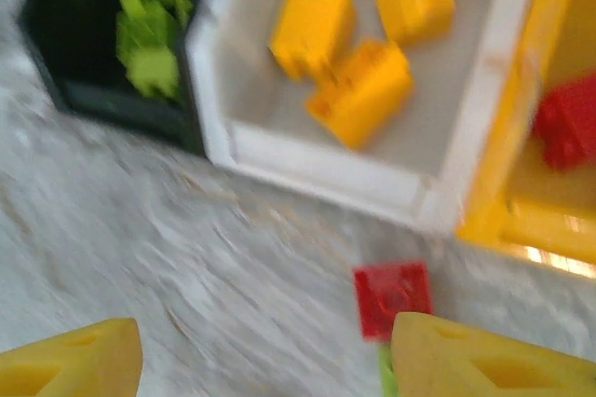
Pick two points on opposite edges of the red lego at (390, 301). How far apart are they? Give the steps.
True size ≈ 3.1 cm
Edges: (358, 306), (430, 297)
Size in pixels = sqrt((430 - 358)^2 + (306 - 297)^2) = 73 px
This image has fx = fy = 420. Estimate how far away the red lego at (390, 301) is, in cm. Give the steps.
Depth = focal length * true size / size in pixels = 420 * 3.1 / 73 = 17.8 cm
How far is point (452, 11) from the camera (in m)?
0.20
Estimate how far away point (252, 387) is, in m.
0.22
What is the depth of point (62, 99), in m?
0.26
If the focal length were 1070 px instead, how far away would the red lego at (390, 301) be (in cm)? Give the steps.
Depth = focal length * true size / size in pixels = 1070 * 3.1 / 73 = 45.4 cm
